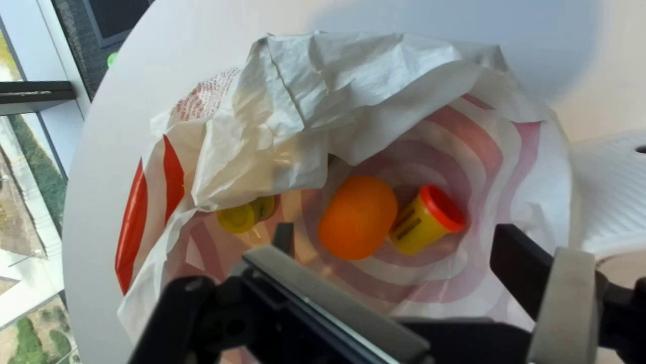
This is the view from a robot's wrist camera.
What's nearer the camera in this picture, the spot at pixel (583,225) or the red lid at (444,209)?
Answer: spot at pixel (583,225)
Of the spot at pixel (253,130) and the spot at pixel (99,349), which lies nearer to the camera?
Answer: spot at pixel (253,130)
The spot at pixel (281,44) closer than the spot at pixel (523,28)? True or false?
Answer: True
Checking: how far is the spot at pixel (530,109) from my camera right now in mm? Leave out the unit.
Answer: 225
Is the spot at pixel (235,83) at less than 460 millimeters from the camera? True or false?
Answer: True
